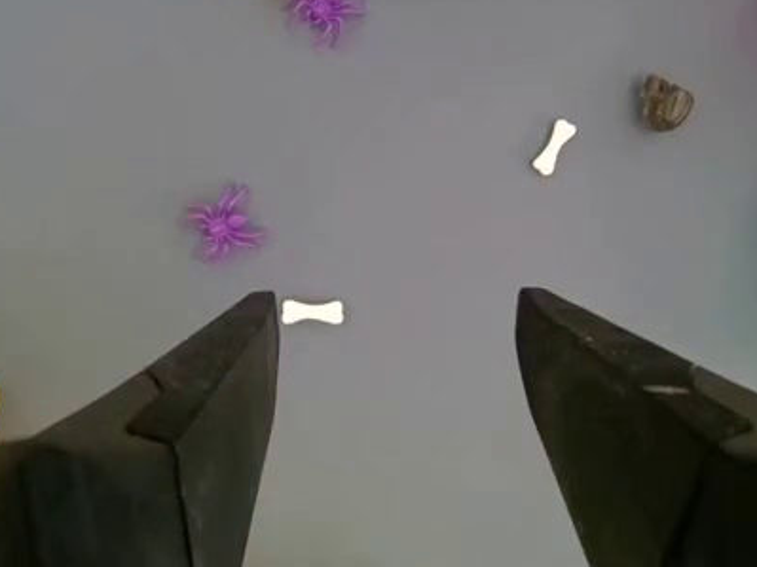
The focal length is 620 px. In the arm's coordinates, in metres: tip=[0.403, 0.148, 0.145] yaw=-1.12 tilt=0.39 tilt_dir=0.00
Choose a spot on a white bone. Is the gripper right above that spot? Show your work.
White bone: at (313, 311)
Going straight down, the gripper lands at: (302, 265)
Gap right in the image ≈ 0.005 m
Gap up in the image ≈ -0.019 m
Image right, in the arm's axes = (cos(yaw), sin(yaw)) = (cos(-1.12), sin(-1.12)) = (0.436, -0.900)
Image up, in the arm's axes = (-sin(yaw), cos(yaw)) = (0.900, 0.436)
Move = gap right · image right + gap up · image up = 0.005 · (0.436, -0.900) + (-0.019) · (0.900, 0.436) = (-0.015, -0.013) m
Target = tip + move = (0.403, 0.148) + (-0.015, -0.013) = (0.388, 0.135) m
Distance to move = √((-0.015)² + (-0.013)²) = 0.01985 m
Lined up (within 0.02 m)? 0.01985 < 0.02, so yes
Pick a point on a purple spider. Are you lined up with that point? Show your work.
Purple spider: at (228, 224)
Going straight down, the gripper lands at: (302, 265)
Gap right in the image ≈ -0.029 m
Gap up in the image ≈ 0.016 m
Image right, in the arm's axes = (cos(yaw), sin(yaw)) = (cos(-1.12), sin(-1.12)) = (0.436, -0.900)
Image up, in the arm's axes = (-sin(yaw), cos(yaw)) = (0.900, 0.436)
Move = gap right · image right + gap up · image up = -0.029 · (0.436, -0.900) + 0.016 · (0.900, 0.436) = (0.002, 0.033) m
Target = tip + move = (0.403, 0.148) + (0.002, 0.033) = (0.405, 0.181) m
Distance to move = √(0.002² + 0.033²) = 0.033 m
Lined up (within 0.02 m)? 0.033 ≥ 0.02, so no
